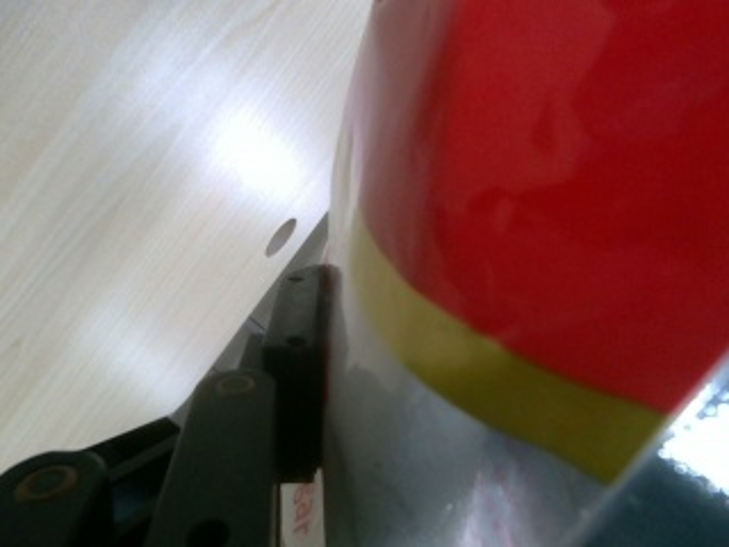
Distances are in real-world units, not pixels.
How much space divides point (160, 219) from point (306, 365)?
250mm

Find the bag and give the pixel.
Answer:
(582, 229)

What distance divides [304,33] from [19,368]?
0.259 meters

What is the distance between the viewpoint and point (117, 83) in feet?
0.659

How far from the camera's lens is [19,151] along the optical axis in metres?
0.181

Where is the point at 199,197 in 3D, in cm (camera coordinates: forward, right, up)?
(32.1, -10.9, 5.0)

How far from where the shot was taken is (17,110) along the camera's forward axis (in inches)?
6.69

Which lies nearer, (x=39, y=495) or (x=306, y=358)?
(x=39, y=495)

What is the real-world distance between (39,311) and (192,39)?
0.161 m

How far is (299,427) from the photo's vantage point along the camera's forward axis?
8.1 cm

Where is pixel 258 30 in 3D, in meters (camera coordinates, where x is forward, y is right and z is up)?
(0.260, -0.057, 0.129)

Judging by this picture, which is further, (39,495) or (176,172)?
(176,172)

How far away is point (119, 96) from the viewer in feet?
0.679

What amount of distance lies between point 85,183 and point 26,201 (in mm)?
29

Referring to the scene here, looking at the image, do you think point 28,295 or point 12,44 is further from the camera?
point 28,295

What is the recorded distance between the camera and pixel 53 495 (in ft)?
0.175

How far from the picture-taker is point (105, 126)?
0.692ft

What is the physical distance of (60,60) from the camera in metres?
0.172
